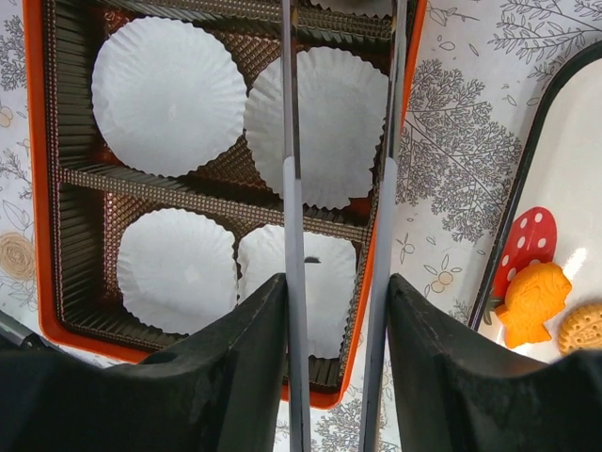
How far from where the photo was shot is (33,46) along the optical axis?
0.227m

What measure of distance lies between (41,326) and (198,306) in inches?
3.74

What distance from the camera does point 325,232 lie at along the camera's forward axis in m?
0.234

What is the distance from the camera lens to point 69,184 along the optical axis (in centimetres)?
26.2

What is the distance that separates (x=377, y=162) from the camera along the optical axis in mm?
243

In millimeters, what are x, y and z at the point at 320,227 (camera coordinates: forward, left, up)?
(234, -12, -1)

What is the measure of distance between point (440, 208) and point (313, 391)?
0.139m

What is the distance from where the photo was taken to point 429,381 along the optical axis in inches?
2.67

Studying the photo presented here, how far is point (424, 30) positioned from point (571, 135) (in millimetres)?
105

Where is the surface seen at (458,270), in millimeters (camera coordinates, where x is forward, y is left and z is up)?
(259, -104, -29)

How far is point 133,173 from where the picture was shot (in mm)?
262

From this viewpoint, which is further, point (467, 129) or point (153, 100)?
point (153, 100)

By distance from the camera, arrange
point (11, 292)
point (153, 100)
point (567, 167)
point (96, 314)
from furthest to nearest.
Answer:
point (11, 292), point (96, 314), point (153, 100), point (567, 167)

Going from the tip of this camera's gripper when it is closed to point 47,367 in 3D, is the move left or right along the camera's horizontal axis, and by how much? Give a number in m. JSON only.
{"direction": "left", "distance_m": 0.035}

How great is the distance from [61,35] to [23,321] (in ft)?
0.780

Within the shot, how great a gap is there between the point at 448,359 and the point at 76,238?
27.3 centimetres

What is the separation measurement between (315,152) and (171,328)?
0.156 metres

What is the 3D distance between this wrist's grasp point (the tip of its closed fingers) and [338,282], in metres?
0.133

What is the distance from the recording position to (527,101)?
226 mm

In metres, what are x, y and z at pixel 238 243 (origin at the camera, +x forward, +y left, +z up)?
(0.286, 0.042, -0.012)

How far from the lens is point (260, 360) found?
0.089 metres

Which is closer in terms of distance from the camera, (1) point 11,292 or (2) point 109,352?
(2) point 109,352

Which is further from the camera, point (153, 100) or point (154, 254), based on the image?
point (154, 254)

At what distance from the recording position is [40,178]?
0.811 feet

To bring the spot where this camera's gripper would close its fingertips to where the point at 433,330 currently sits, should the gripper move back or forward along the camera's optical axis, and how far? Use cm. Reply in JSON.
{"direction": "back", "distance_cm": 6.2}

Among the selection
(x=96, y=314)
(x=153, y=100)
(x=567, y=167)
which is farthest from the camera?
(x=96, y=314)

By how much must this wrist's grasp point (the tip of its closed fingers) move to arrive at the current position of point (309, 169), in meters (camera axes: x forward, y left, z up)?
(0.114, 0.007, 0.056)
